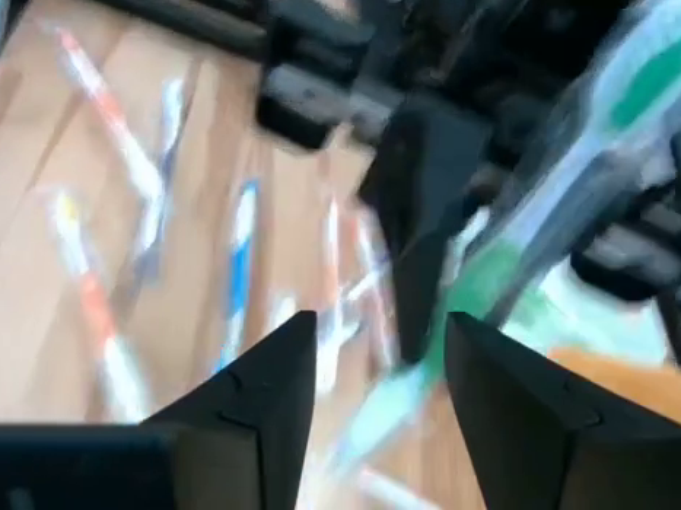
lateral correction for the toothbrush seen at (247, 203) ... Left.
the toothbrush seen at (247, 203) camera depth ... 386 millimeters.
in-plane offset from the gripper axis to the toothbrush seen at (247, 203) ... Left: 84 millimeters, down: 45 millimeters.
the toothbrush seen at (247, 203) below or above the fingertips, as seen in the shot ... Above.
